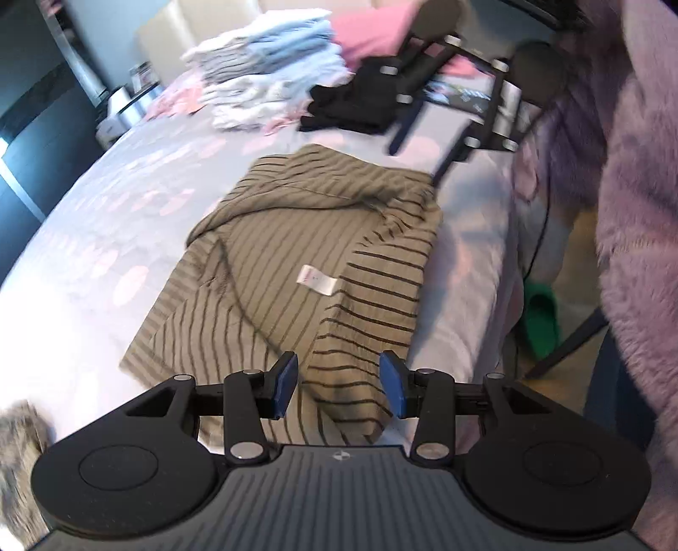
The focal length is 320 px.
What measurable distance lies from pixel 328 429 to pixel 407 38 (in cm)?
27.0

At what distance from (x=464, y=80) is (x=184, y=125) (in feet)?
2.701

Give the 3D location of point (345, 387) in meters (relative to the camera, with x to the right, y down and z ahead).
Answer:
(0.003, 0.066, 0.195)

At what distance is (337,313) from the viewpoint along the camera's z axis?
22.7 centimetres

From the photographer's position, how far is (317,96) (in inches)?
19.18

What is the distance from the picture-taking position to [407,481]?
50 mm

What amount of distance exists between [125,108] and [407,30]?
1925mm

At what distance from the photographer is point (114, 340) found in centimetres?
32.6

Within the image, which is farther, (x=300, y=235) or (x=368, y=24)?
(x=368, y=24)

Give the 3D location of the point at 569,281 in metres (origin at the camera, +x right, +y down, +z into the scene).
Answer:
(0.595, -0.004, 0.671)

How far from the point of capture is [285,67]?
1.649ft

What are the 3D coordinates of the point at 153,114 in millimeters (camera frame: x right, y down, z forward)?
(-903, -812, 1177)

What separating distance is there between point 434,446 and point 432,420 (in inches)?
0.45

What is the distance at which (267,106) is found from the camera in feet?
1.669

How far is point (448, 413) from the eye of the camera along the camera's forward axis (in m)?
0.075

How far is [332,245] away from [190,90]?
1.150 metres

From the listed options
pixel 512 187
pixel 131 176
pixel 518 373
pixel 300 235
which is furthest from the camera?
pixel 131 176

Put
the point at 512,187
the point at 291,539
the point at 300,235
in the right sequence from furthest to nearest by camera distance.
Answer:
1. the point at 512,187
2. the point at 300,235
3. the point at 291,539

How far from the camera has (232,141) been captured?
22.82 inches

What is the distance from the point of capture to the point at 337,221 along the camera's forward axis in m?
0.286
